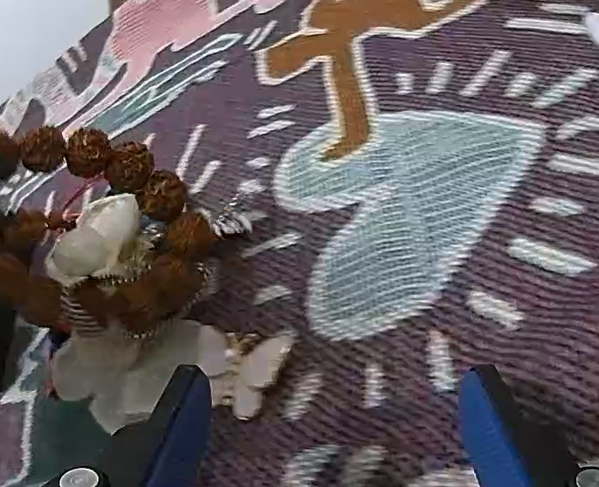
What's the length of the vector from the spot at pixel (175, 145) to the spot at pixel (29, 454)? Answer in inches. Round it. Just the number.
7
What's the length of the vector from the spot at pixel (433, 175) to the spot at pixel (489, 480)? Answer in inches. Round it. Just the number.
5
What's the length of the vector from the spot at pixel (167, 41) to the spot at pixel (280, 310)? Answer in inches. Round it. Just the number.
13
I need to know which of the spot at pixel (29, 454) and the spot at pixel (489, 480) is farther from the camera.
spot at pixel (29, 454)
Are the camera and the spot at pixel (433, 175) separated by more than 5.9 inches?
Yes.
Between the spot at pixel (175, 145) and the spot at pixel (167, 41), which is at greater depth?
spot at pixel (167, 41)
